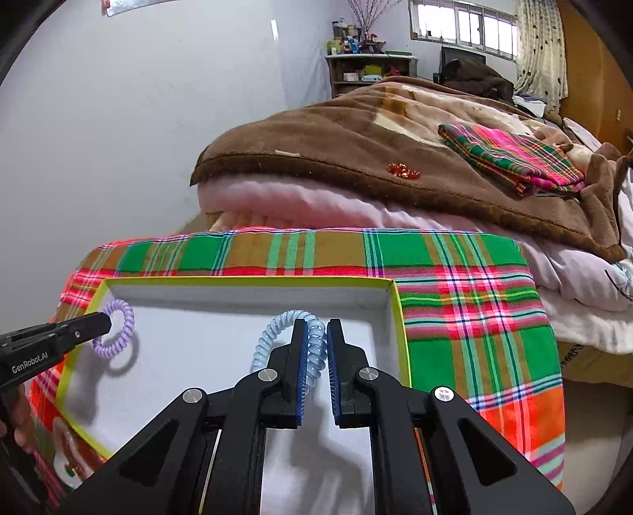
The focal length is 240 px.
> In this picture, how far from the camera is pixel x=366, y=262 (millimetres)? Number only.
198
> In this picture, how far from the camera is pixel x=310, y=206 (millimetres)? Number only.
327
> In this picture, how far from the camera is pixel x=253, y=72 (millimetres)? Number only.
1019
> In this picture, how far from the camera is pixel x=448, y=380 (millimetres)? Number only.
126
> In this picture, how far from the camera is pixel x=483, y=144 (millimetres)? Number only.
406
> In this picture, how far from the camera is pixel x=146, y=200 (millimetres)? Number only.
803
